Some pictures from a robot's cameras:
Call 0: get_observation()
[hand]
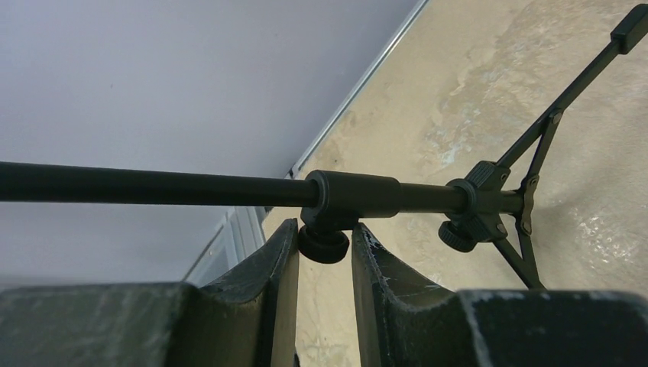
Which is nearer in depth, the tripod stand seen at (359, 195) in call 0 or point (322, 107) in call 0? The tripod stand seen at (359, 195) in call 0.
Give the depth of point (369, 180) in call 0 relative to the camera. Approx. 13.9 cm.
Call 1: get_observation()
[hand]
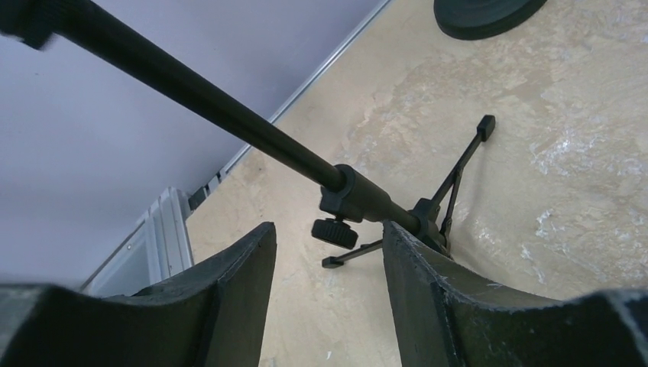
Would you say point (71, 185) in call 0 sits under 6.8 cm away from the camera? Nope.
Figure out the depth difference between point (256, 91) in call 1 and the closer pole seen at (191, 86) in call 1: Approx. 39.1 cm.
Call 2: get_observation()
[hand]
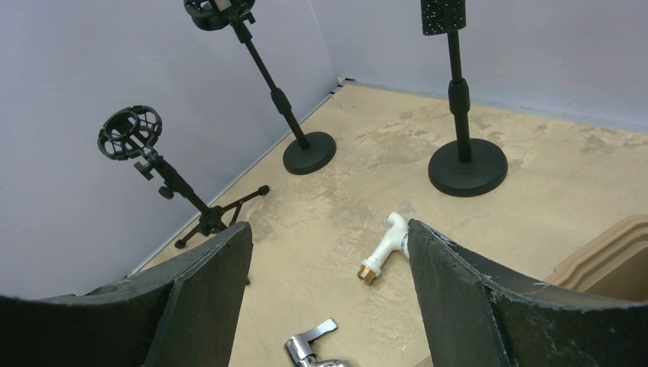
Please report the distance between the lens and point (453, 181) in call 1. Approx. 25.6 cm.
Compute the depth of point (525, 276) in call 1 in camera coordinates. Approx. 23.2 cm.
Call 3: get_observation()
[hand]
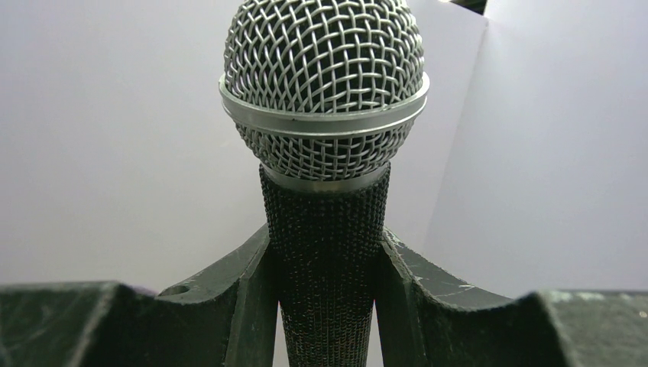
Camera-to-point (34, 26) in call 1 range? Approx. 6.4 cm.
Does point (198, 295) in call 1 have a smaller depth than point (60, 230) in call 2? Yep.
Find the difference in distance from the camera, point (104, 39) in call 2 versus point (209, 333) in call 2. Approx. 42.2 cm.
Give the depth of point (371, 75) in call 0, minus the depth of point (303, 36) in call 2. -34.9 cm.
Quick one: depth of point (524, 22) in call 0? Approx. 26.2 cm.
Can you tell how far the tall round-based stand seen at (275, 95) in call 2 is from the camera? Approx. 55.8 cm.
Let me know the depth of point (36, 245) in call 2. Approx. 54.8 cm.
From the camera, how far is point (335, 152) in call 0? Approx. 39.9 cm.
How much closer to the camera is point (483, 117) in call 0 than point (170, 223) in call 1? 25.1 cm.
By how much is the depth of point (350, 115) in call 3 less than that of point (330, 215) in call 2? 46.5 cm.
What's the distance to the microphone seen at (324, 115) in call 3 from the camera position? Approx. 6.5 cm.
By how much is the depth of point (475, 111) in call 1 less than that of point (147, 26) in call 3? 17.5 cm.
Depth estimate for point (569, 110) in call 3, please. Approx. 53.3 cm.
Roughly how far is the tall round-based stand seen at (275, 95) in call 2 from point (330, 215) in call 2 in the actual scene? Approx. 22.1 cm.
